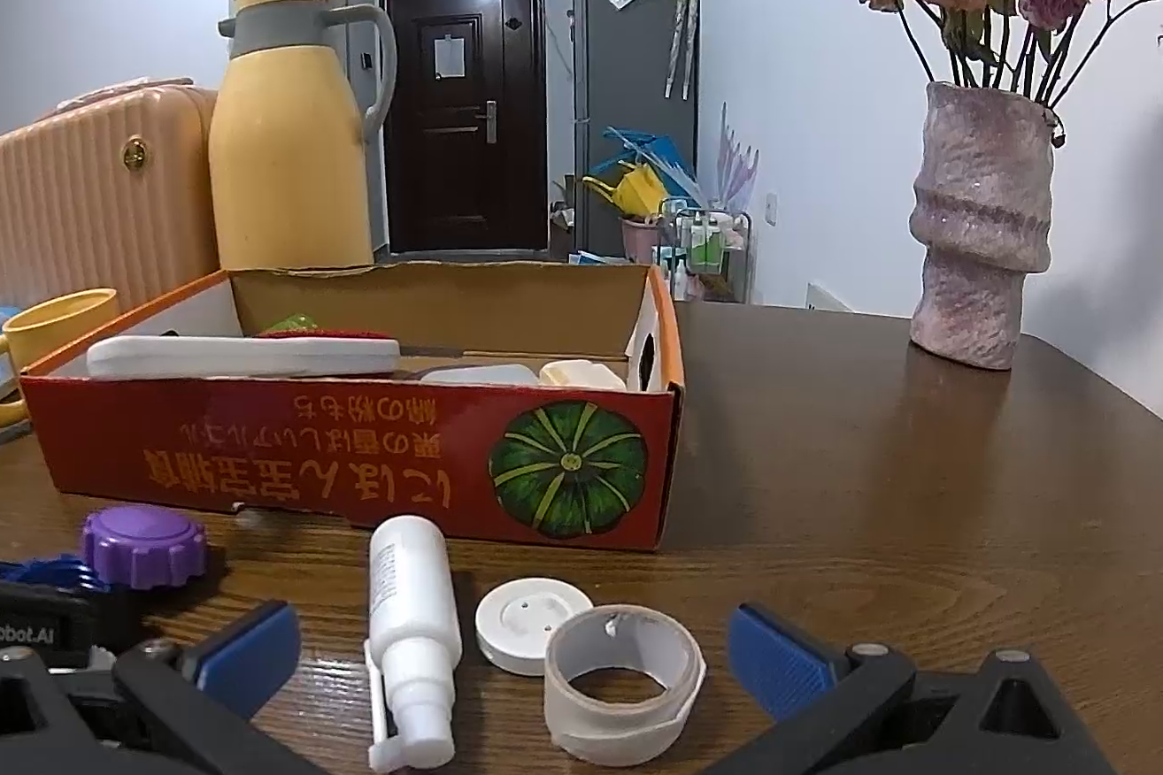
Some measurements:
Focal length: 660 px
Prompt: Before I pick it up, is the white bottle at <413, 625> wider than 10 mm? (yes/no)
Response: Yes

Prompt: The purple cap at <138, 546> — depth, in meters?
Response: Approximately 0.215 m

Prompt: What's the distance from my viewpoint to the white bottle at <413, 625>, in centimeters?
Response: Approximately 18.7 cm

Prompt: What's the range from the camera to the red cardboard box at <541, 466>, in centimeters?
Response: Approximately 24.5 cm

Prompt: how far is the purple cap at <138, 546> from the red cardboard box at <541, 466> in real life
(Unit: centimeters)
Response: Approximately 15.6 cm

